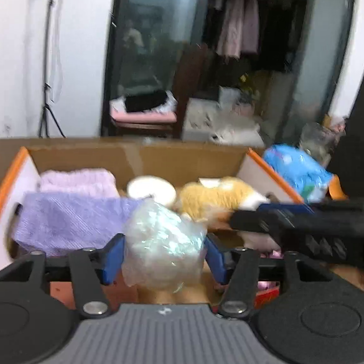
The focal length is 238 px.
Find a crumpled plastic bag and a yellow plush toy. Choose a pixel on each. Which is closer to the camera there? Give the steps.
Crumpled plastic bag: at (164, 241), depth ≈ 13.9 cm
Yellow plush toy: at (215, 200), depth ≈ 26.3 cm
Depths: 13.9 < 26.3
Closer to the camera: crumpled plastic bag
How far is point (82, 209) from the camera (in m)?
0.21
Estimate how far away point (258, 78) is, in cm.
320.3
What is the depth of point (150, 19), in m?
1.45
